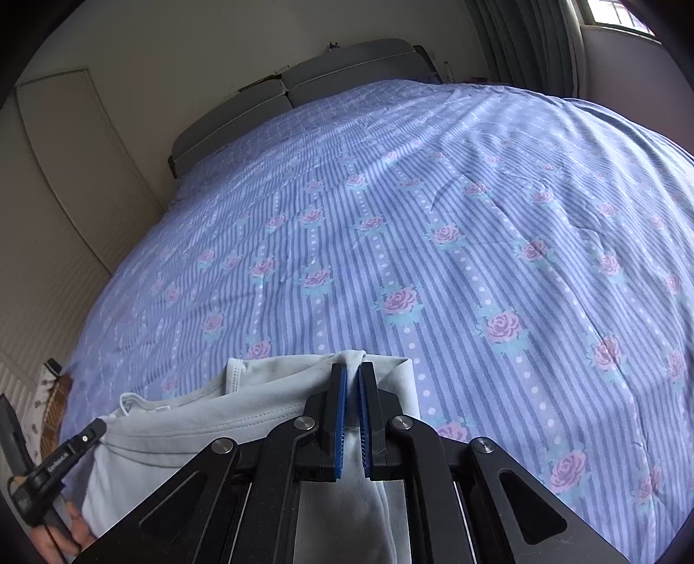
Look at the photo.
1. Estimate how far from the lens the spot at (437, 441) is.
64 mm
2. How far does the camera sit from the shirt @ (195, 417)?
141 mm
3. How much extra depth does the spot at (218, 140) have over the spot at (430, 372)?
1188 mm
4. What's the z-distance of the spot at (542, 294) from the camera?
131 mm
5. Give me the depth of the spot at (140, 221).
1515 mm
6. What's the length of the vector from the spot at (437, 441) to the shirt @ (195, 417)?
152 mm
